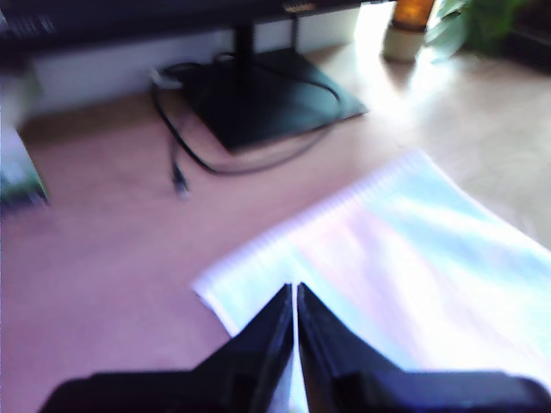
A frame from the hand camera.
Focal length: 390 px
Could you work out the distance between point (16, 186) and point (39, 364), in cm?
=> 14.1 cm
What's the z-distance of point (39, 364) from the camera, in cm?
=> 23.3 cm
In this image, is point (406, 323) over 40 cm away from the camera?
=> no
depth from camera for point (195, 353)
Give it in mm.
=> 245 mm
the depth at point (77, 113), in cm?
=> 42.1 cm
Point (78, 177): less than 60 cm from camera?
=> yes
